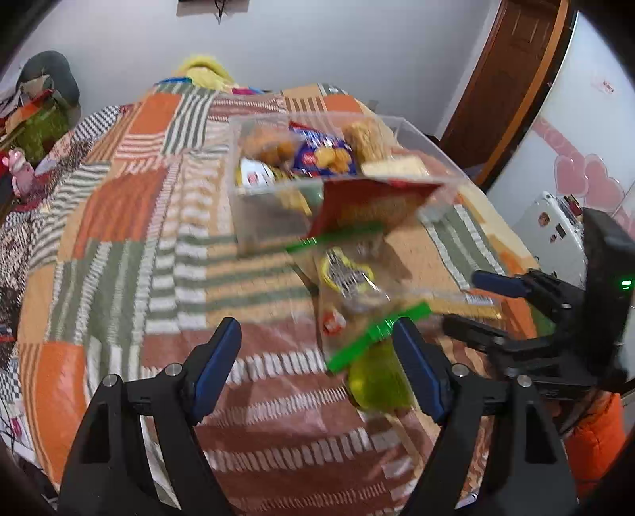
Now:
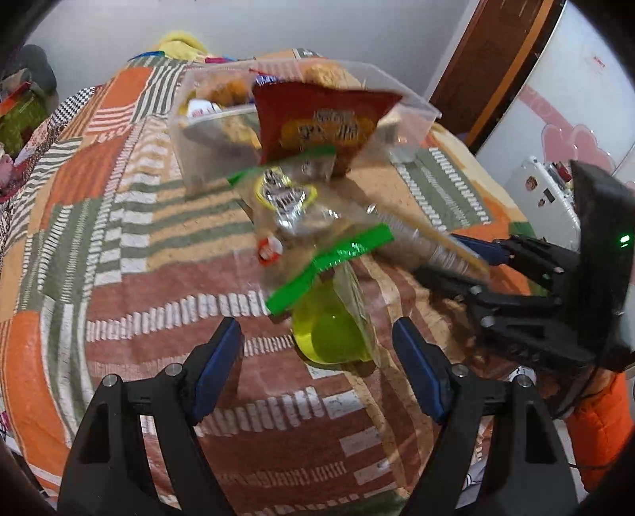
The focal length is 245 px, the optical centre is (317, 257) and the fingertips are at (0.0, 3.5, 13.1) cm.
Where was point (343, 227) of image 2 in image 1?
[393, 304]
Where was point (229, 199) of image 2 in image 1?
[282, 263]
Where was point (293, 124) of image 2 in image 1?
[352, 208]
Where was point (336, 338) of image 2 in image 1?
[382, 389]
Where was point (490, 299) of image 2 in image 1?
[510, 347]
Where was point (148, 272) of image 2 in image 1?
[208, 329]
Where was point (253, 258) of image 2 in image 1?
[310, 323]
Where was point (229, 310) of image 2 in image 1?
[293, 369]
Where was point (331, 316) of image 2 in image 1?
[378, 372]
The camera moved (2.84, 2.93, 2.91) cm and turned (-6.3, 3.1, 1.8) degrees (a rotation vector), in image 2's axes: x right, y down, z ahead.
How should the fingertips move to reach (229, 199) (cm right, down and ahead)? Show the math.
Match in image 1: (282, 263)
Lens distortion: too large to triangulate
Estimated depth ≈ 18.6 cm
Right of the camera ≈ -7.2 cm
Down from the camera ≈ -4.7 cm
Offset = (right, down, depth) - fingertips = (-7.2, -4.7, 18.6) - (0.0, 3.5, 13.1) = (-7.2, -8.2, 5.5) cm
Between the fingers? no
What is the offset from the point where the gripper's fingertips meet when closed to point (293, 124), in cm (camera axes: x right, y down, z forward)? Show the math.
Match in image 1: (352, 208)
Lens distortion: too large to triangulate
Estimated depth ≈ 13.3 cm
Right of the camera ≈ -1.5 cm
Down from the camera ≈ -8.1 cm
Offset = (right, down, depth) - fingertips = (-1.5, -8.1, 13.3) - (0.0, 3.5, 13.1) = (-1.5, -11.6, 0.2) cm
Between the fingers? no
